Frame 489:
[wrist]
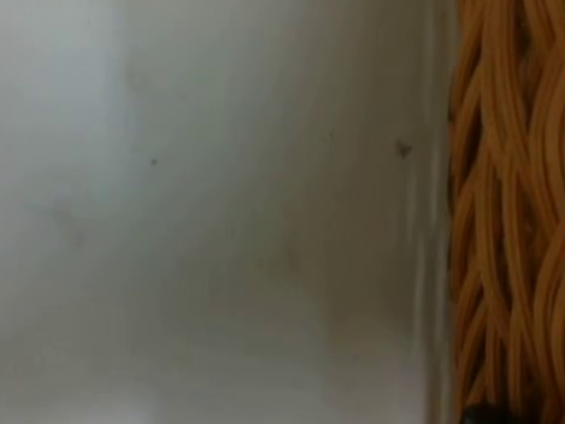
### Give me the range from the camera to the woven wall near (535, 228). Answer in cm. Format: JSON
{"result_cm": 11}

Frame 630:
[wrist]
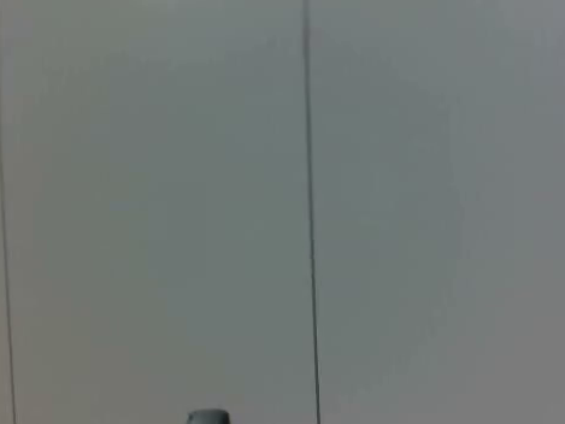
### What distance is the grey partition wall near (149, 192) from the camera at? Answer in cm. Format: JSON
{"result_cm": 55}

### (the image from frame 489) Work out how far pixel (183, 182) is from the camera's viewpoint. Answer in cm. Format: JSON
{"result_cm": 12}

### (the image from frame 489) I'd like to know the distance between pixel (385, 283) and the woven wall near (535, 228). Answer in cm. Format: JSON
{"result_cm": 3}

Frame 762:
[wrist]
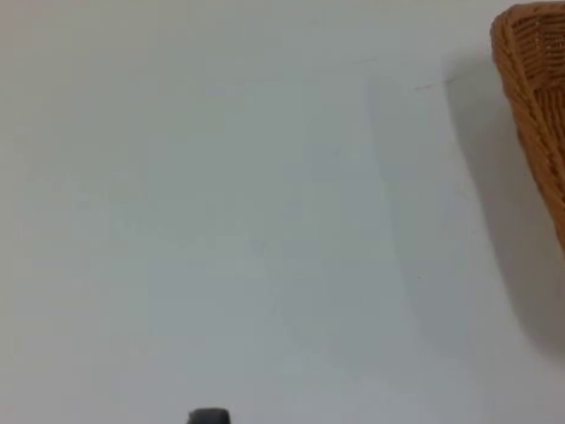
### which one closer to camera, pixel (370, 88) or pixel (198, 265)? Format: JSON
{"result": "pixel (198, 265)"}

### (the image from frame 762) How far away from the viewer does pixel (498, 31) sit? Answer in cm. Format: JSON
{"result_cm": 57}

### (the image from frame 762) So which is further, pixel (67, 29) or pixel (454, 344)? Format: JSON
{"result": "pixel (67, 29)"}

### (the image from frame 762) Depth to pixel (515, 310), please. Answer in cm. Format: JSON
{"result_cm": 46}

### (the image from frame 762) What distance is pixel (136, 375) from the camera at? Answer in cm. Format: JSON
{"result_cm": 44}

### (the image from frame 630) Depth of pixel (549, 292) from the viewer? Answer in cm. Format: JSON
{"result_cm": 49}

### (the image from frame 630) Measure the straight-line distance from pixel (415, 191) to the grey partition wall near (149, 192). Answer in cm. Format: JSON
{"result_cm": 20}

